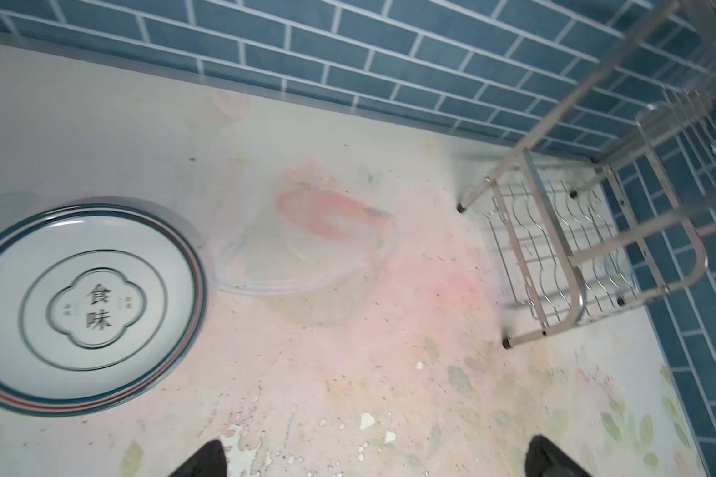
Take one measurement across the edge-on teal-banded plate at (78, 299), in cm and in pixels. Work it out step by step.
Physical span ≈ 20.4 cm
Edges: (77, 205), (77, 414)
Span in pixels = 414 − 205 = 209 px
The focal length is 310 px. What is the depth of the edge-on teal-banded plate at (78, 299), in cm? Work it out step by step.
Depth = focal length × physical span / span in pixels = 310 × 20.4 / 209 = 30.3 cm
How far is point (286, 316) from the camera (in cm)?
38.1
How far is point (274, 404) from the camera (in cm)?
34.6
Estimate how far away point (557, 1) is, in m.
0.426
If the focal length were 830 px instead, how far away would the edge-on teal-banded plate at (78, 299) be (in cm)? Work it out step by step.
Depth = focal length × physical span / span in pixels = 830 × 20.4 / 209 = 81.0 cm
